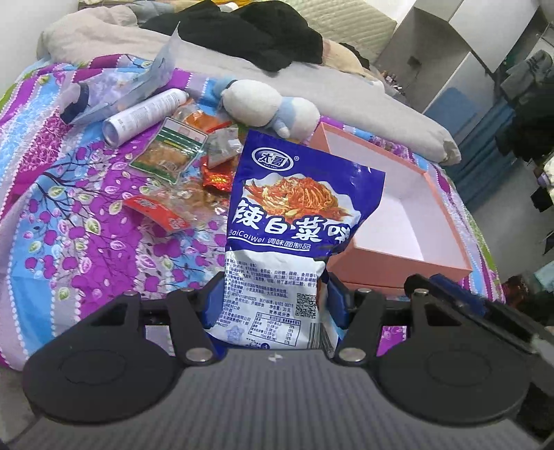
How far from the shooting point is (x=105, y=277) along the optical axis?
0.270 m

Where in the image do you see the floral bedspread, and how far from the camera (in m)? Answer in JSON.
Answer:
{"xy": [69, 225], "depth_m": 0.279}

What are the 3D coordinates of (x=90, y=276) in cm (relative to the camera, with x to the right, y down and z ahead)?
(-23.5, 7.5, 26.0)

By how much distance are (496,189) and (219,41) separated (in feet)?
8.513

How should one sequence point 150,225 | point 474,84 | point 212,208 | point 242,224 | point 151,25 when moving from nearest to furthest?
point 242,224 → point 150,225 → point 212,208 → point 151,25 → point 474,84

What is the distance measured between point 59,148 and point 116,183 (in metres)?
0.156

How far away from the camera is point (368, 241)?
51.7 centimetres

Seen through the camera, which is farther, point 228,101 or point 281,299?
point 228,101

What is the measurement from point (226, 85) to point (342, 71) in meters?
0.862

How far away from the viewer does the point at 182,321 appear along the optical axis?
0.075 meters

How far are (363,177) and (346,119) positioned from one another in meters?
0.639

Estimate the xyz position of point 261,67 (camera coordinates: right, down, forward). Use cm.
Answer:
(-4.8, -48.3, 73.4)

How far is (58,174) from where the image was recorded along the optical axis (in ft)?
0.943

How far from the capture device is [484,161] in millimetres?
1844

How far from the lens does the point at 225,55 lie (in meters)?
0.690

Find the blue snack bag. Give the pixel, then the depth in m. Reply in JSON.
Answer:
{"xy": [301, 208], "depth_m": 0.168}

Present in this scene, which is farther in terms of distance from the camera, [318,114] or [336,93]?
[336,93]

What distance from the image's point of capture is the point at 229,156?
453 millimetres

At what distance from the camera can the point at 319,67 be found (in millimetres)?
947
